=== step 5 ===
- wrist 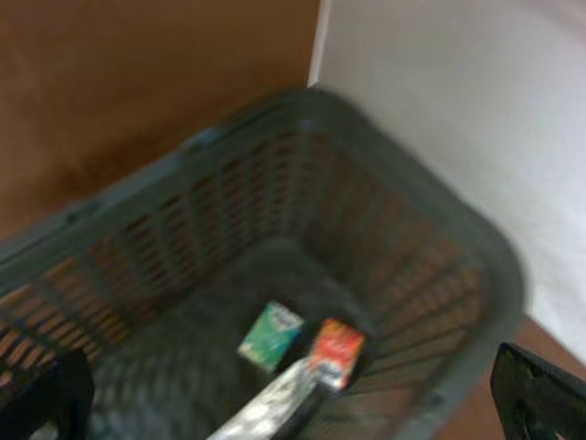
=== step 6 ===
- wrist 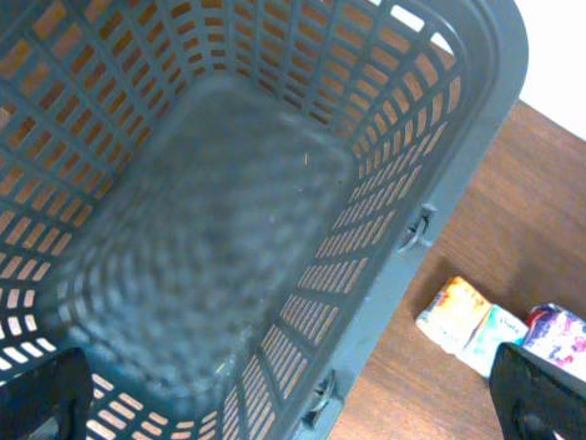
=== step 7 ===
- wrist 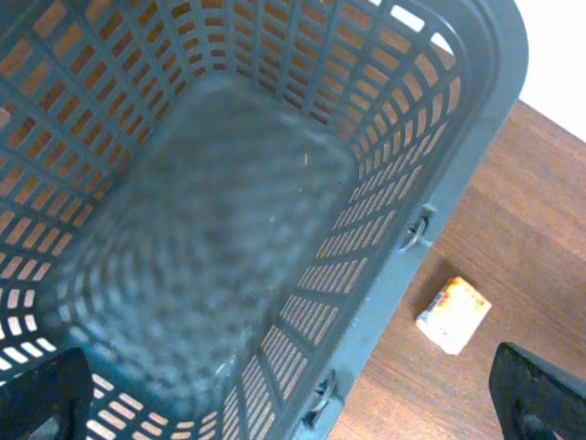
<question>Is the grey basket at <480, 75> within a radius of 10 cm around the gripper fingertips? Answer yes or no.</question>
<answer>No</answer>
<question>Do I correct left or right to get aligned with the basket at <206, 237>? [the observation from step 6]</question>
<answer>Left</answer>
